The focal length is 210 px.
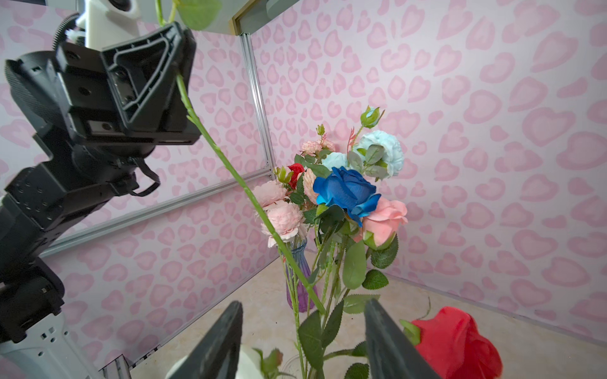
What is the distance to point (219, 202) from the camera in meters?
0.894

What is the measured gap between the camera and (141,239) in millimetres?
705

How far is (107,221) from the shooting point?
0.629 meters

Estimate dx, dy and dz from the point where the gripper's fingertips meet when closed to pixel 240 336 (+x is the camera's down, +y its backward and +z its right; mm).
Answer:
(8, 4, -25)

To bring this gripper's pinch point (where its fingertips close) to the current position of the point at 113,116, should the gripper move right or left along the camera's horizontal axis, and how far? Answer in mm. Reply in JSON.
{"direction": "left", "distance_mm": 154}

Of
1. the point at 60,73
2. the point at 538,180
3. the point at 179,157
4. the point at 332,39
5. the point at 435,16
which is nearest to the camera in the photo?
the point at 60,73

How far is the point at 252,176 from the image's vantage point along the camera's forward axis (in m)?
0.979

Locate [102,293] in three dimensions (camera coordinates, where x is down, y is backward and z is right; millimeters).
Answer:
(291, -641, -603)

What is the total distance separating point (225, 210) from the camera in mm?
916

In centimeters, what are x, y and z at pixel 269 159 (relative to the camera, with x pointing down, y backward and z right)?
(-14.4, -104.2, -15.7)

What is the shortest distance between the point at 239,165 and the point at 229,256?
37.9cm

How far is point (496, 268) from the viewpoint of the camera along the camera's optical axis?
1.889 ft

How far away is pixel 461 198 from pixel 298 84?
0.665 metres

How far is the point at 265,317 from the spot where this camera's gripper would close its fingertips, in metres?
0.715

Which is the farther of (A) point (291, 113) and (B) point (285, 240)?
(A) point (291, 113)

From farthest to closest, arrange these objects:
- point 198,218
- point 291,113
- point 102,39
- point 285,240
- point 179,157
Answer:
point 291,113 > point 198,218 > point 179,157 > point 285,240 > point 102,39

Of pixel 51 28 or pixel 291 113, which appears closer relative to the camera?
pixel 51 28

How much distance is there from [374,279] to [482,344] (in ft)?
0.436

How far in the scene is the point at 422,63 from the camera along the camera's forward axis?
0.566 m

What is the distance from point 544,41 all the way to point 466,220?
395 millimetres

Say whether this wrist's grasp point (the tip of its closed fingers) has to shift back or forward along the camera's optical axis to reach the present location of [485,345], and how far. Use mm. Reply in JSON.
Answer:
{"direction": "forward", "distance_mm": 51}

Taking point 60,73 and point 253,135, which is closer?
point 60,73

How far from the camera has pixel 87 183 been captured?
234 mm

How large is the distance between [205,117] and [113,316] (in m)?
0.694

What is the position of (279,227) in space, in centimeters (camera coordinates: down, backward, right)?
(5.2, -31.8, -3.3)

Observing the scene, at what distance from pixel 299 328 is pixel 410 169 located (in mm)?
592

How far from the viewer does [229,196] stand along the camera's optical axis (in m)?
0.925
